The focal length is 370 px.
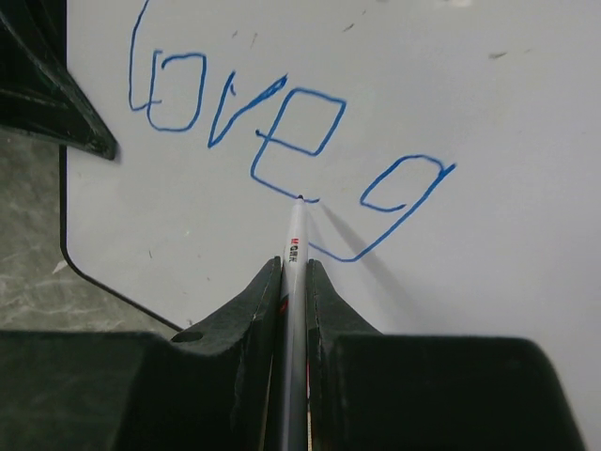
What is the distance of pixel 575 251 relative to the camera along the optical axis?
0.176m

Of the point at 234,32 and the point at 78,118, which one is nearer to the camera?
the point at 234,32

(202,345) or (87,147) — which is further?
(87,147)

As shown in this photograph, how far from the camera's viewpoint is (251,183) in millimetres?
216

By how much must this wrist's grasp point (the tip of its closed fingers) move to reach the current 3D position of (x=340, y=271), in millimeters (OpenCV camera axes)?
(25, 10, 73)

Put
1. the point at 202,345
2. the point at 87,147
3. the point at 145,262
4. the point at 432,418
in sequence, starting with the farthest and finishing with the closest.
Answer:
1. the point at 145,262
2. the point at 87,147
3. the point at 202,345
4. the point at 432,418

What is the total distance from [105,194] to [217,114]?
11.3cm

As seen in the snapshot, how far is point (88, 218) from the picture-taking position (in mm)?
272

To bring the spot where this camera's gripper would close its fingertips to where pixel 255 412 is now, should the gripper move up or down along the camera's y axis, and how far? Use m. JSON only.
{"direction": "down", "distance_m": 0.023}

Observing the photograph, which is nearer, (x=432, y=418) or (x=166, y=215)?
(x=432, y=418)

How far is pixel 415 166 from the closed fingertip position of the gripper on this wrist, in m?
0.082

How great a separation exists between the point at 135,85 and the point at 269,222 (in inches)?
4.34

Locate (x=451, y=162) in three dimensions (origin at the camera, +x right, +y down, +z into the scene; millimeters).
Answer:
(69, -30, 177)

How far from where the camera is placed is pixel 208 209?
0.232 metres

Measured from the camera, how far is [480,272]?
195mm

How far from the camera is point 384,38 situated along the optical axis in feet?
0.534

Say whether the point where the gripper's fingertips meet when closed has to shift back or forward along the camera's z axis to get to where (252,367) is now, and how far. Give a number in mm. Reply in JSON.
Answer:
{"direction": "back", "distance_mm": 75}

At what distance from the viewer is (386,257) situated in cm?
20.9

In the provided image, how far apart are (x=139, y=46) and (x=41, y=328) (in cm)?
29.3

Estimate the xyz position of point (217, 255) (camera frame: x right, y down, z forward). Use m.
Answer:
(-0.060, 0.021, 0.247)

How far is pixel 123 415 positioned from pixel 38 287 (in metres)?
0.407

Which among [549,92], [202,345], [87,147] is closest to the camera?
[202,345]

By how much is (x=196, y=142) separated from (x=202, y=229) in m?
0.058

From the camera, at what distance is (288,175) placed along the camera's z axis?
0.676 feet

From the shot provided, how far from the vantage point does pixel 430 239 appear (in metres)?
0.196

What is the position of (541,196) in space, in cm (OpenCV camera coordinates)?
(10.9, -1.3, 17.0)
